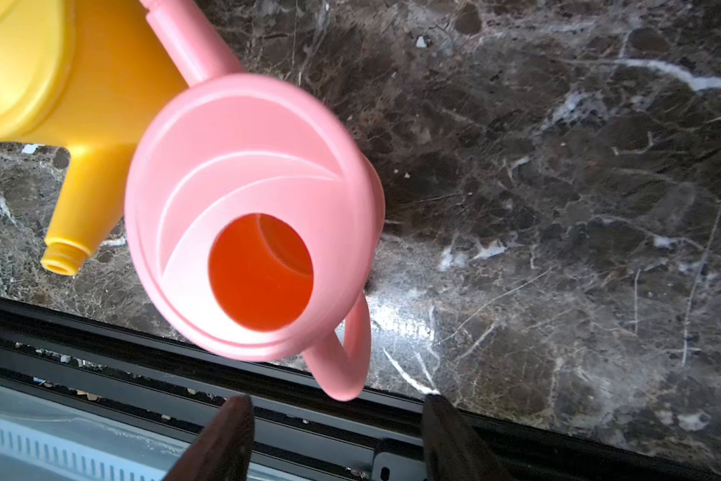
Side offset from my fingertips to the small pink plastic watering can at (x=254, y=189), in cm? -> Just about 2.7 centimeters to the left.
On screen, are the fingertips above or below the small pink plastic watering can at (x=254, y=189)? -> The fingertips appear below the small pink plastic watering can at (x=254, y=189) in the photo.
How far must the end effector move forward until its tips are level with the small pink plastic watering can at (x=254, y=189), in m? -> About 0.034 meters.
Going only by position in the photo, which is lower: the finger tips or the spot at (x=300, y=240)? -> The finger tips are lower in the photo.
